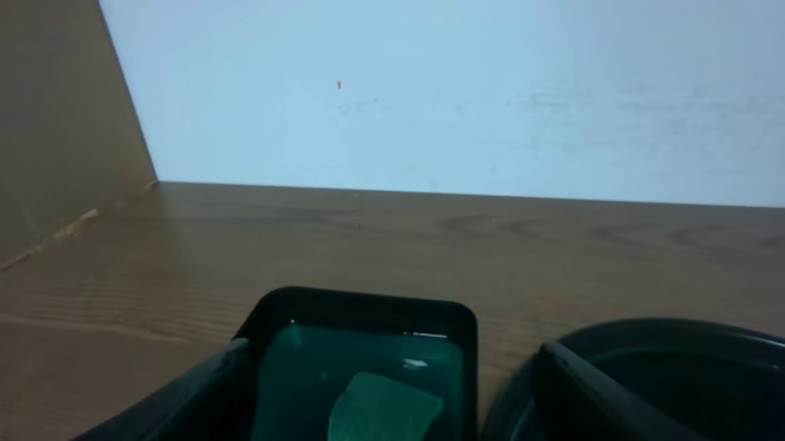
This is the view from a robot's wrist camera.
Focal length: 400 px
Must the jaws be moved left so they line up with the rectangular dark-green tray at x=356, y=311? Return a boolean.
True

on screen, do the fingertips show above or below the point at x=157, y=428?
Above

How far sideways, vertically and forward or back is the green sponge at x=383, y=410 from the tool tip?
7 mm left, 156 mm down, 110 mm forward

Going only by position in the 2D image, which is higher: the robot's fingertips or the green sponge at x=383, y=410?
The robot's fingertips

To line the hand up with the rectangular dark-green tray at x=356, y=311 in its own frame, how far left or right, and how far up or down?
35 mm left, 157 mm down

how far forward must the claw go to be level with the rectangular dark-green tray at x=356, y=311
214 mm

